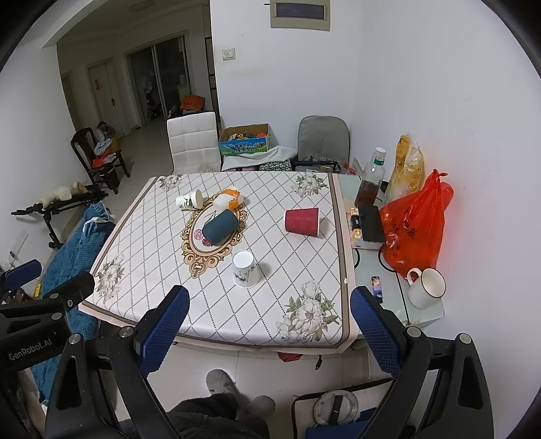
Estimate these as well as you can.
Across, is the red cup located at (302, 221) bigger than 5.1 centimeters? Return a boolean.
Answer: True
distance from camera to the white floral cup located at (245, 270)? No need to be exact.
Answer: Approximately 49 centimeters.
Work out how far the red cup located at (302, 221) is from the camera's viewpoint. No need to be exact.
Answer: Approximately 62 centimeters.
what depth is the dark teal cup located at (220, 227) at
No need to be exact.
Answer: Approximately 62 centimeters.
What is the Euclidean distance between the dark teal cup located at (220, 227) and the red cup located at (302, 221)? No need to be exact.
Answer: Approximately 25 centimeters.
